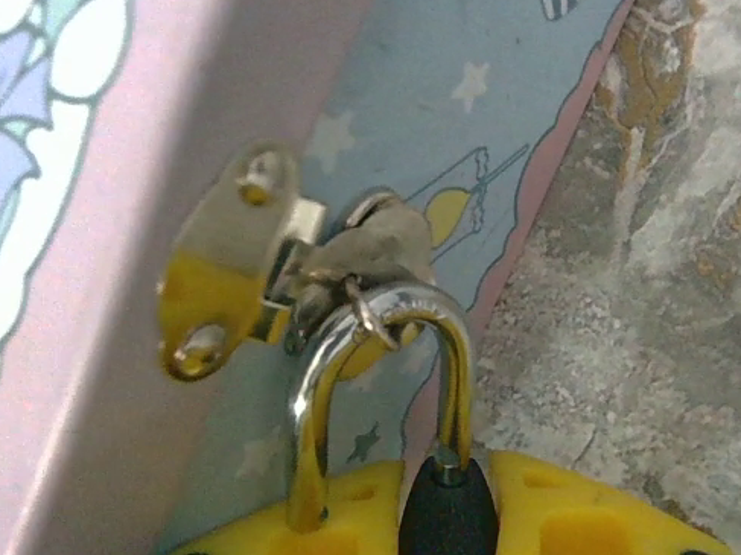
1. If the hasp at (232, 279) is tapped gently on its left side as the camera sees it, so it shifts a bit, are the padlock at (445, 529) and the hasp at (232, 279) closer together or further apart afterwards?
closer together
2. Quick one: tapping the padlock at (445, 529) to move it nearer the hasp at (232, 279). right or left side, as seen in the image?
right
